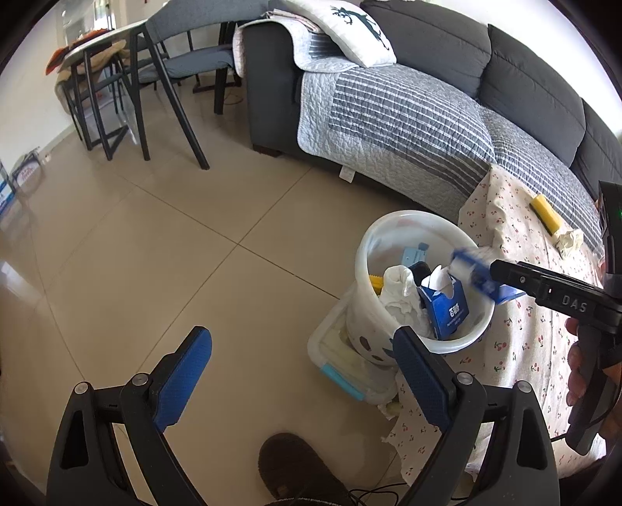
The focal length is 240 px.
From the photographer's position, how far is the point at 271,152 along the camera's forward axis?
2.662ft

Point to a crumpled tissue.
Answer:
[570, 241]

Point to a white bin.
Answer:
(423,339)

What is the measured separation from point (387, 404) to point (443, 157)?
563 mm

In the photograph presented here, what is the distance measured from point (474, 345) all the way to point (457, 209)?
0.44 metres

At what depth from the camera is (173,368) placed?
71 millimetres

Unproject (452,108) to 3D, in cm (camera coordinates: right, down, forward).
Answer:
(36.2, -37.5, 40.7)

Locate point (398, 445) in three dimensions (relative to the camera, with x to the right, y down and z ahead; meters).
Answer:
(0.143, 0.278, 0.264)

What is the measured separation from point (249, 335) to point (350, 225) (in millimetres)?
399

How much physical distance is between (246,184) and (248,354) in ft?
1.71

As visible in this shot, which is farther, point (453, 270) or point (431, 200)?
point (431, 200)

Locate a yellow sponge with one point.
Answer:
(545, 214)

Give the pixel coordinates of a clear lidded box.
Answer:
[341,369]

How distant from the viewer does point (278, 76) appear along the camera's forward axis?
53.1 cm

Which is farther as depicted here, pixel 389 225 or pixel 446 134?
pixel 446 134

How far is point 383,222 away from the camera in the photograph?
0.27m

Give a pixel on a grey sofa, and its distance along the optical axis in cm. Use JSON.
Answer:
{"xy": [389, 116], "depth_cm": 47.5}

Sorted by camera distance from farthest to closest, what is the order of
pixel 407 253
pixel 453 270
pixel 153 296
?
pixel 153 296 > pixel 407 253 > pixel 453 270

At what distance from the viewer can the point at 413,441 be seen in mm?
235

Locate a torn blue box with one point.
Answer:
(477, 273)

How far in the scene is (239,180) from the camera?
73.6cm

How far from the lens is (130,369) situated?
1.291 feet

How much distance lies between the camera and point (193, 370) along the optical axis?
0.08m
